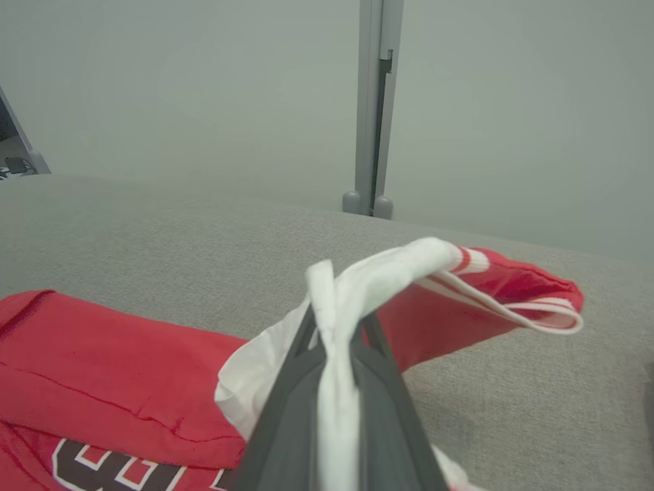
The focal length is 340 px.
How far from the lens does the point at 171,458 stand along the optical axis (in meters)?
0.173

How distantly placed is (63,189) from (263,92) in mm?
396

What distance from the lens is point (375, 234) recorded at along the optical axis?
1.280ft

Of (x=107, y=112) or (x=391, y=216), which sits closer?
(x=391, y=216)

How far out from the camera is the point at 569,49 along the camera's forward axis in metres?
0.499

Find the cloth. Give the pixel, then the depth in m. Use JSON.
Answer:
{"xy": [367, 280], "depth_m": 0.092}

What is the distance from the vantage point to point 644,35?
45.8cm

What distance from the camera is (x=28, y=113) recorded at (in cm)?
94.1

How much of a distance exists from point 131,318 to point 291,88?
0.566 m

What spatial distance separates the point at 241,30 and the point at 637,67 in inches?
25.27

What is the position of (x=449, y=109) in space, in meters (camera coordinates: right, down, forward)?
(0.212, -0.234, 0.600)

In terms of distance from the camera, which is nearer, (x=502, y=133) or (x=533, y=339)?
(x=533, y=339)

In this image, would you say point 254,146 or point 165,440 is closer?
point 165,440

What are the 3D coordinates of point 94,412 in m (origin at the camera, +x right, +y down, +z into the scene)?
(-0.137, 0.098, 0.190)

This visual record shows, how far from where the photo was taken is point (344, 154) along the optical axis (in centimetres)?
71.8

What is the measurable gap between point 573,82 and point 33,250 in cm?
74.7

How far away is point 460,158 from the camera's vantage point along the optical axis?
63.8 cm

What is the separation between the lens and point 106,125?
2.887ft

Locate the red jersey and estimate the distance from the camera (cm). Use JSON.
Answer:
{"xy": [65, 369], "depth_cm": 21.2}
